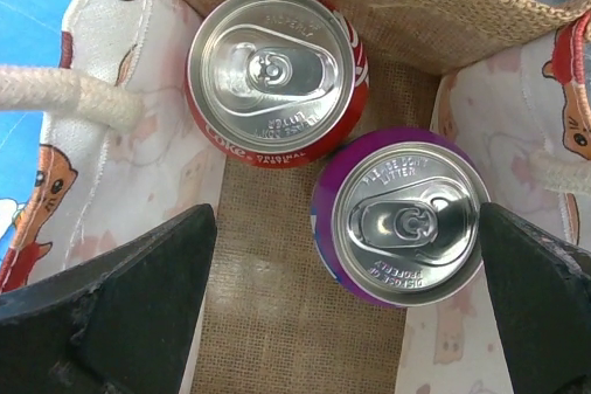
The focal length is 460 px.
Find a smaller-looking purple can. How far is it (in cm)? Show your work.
Position in the image: (400, 195)
Edges: (387, 305), (409, 129)
Span in the image = √((409 − 387)² + (305 − 129)²) = 177 px
Actual span ≈ 5.9 cm
Depth = focal length × actual span / span in the image = 460 × 5.9 / 177 = 15.3 cm
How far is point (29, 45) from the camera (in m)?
0.248
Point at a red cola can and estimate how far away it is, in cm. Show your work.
Position in the image: (278, 63)
Edges: (187, 77), (367, 77)
Span in the image = 367 − 187 = 180 px
Actual span ≈ 5.9 cm
Depth = focal length × actual span / span in the image = 460 × 5.9 / 180 = 15.1 cm
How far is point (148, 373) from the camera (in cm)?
10.0
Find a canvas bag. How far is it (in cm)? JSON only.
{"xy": [299, 357], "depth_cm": 26.0}
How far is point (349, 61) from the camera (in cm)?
14.8
